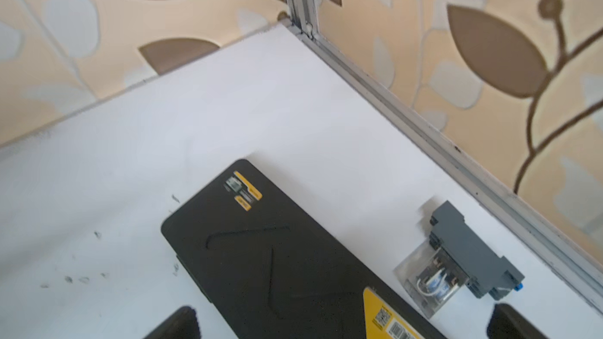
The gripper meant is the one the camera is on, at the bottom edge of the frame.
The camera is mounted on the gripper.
- the black case at (283, 281) side-to-side offset from the gripper axis: 0.04 m left
- forward gap from the gripper tips along the tool axis to the black case at (283, 281): 0.09 m
